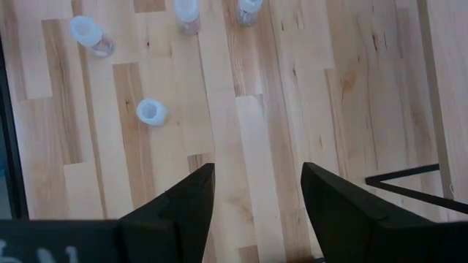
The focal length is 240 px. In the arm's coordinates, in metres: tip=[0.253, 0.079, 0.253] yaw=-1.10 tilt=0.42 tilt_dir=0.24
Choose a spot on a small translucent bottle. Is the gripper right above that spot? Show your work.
Small translucent bottle: at (88, 35)
Where the gripper would land: (226, 154)
Error right in the image ≈ -0.178 m
Error up in the image ≈ 0.150 m
Image right, in the arm's axes = (cos(yaw), sin(yaw)) = (cos(-1.10), sin(-1.10)) = (0.454, -0.891)
Image up, in the arm's axes = (-sin(yaw), cos(yaw)) = (0.891, 0.454)
Move = error right × image right + error up × image up = -0.178 × (0.454, -0.891) + 0.150 × (0.891, 0.454) = (0.053, 0.227) m
Goal = tip + move = (0.253, 0.079) + (0.053, 0.227) = (0.306, 0.306) m
Length of the move = √(0.053² + 0.227²) = 0.233 m
Lined up (within 0.02 m)? 0.233 ≥ 0.02, so no
